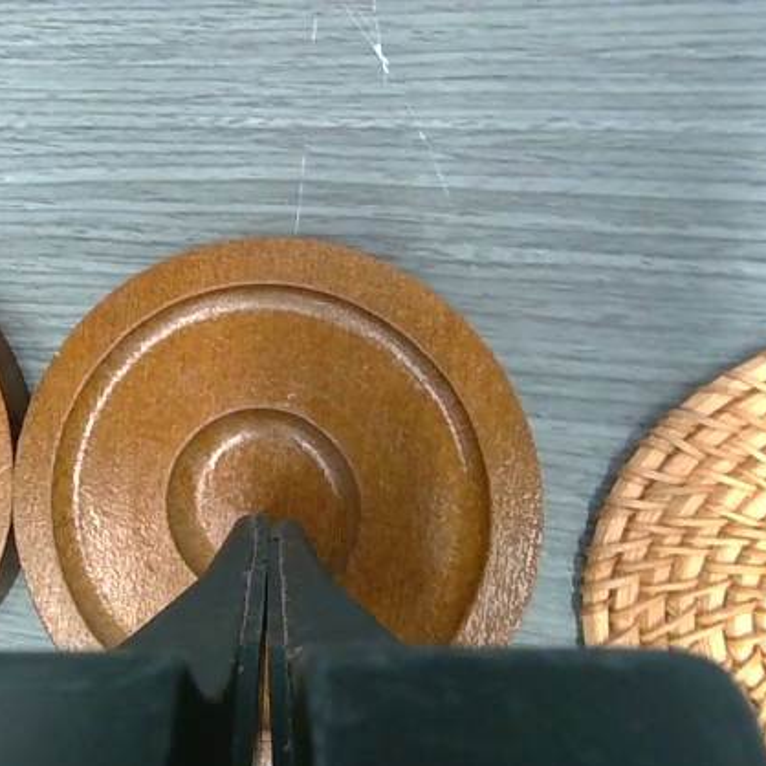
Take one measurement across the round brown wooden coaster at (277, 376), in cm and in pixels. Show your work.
Actual size ≈ 10.4 cm
Opposite edges: (21, 445), (531, 438)
Size in the image = √((531 − 21)² + (445 − 438)²) = 510 px
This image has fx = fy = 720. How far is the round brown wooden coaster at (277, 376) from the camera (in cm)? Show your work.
Depth = focal length × actual size / size in the image = 720 × 10.4 / 510 = 14.7 cm
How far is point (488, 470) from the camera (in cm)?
13.6
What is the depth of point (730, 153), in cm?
13.4
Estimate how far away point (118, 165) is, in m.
0.159
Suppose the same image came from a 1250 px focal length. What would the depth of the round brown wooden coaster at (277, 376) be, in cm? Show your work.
Depth = focal length × actual size / size in the image = 1250 × 10.4 / 510 = 25.5 cm
